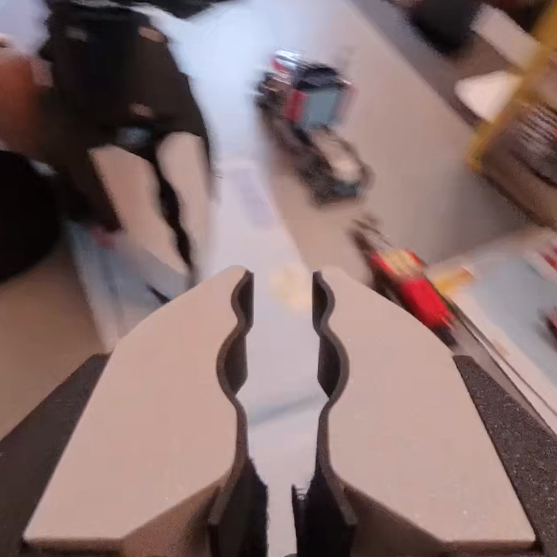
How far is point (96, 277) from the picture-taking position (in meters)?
0.293

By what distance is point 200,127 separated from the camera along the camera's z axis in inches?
11.26

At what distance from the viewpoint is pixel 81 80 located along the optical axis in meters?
0.240

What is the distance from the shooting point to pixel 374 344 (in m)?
0.098

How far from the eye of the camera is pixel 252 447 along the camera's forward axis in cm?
24.9

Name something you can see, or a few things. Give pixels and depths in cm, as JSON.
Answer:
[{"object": "half-built red model", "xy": [409, 282], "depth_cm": 30.9}]

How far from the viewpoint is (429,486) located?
6.9 centimetres

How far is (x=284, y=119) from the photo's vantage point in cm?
38.7

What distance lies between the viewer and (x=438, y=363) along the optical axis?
9.3 centimetres
